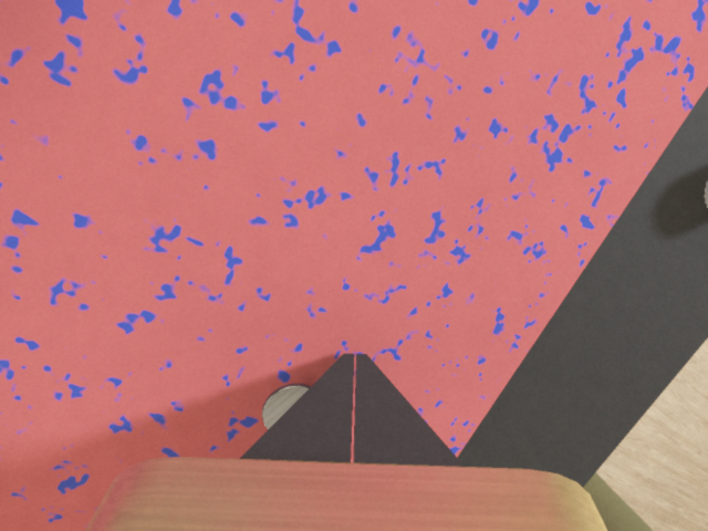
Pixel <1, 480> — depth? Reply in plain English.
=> Roughly 14.3 centimetres from the viewpoint.
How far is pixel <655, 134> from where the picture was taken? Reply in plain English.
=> Close to 16.3 centimetres.
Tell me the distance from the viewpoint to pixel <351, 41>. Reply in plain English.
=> About 12.6 centimetres from the camera.
